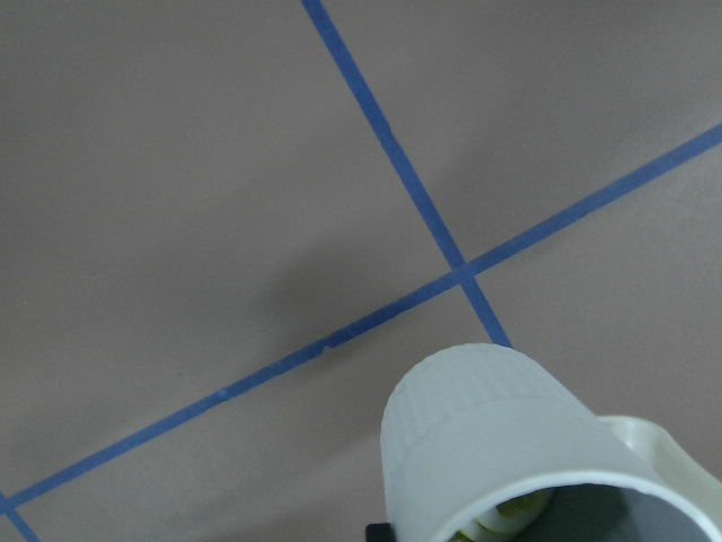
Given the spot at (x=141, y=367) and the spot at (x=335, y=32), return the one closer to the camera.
the spot at (x=335, y=32)
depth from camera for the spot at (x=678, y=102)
295 mm
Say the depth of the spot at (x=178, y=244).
338 mm
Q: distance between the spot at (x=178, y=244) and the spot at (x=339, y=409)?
152 mm
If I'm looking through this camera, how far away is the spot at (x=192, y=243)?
337 mm
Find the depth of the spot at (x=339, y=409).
358 mm
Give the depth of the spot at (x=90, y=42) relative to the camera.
312 mm
